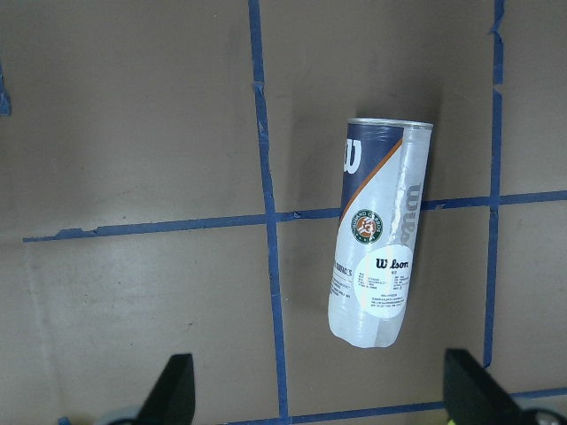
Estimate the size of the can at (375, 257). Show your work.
Actual size ≈ 20.8 cm
Edge pixels: (366, 347), (390, 120)
Apparent size = √((390 - 366)² + (347 - 120)²) = 228 px
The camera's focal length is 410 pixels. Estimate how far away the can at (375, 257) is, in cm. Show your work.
Depth = focal length × actual size / apparent size = 410 × 20.8 / 228 = 37.4 cm
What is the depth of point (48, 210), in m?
0.41
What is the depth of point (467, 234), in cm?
44.1
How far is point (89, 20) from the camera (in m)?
0.38
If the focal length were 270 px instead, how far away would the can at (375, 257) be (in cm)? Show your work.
Depth = focal length × actual size / apparent size = 270 × 20.8 / 228 = 24.6 cm
